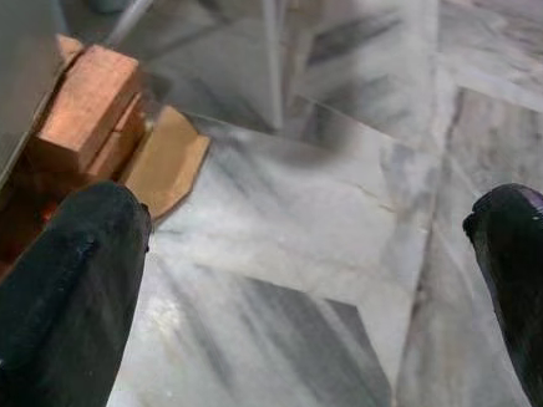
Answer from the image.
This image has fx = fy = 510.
1. what is distance of pixel (430, 122) to the camera
Approximately 116 centimetres.
2. what depth is pixel (534, 138) at
Approximately 120 centimetres.
3. Need depth of pixel (179, 184) from the camera.
Approximately 93 centimetres.
4. please estimate depth for pixel (448, 103)
Approximately 120 centimetres.
5. How far off is pixel (330, 145) from whoever took this picture?
Approximately 107 centimetres.
6. the depth at pixel (121, 209)?
Approximately 8 centimetres.
7. What distance is there between pixel (179, 184) and pixel (534, 138)?
Approximately 86 centimetres.
8. How far does pixel (56, 303) lie from the point of view of this shot?
Approximately 6 centimetres.
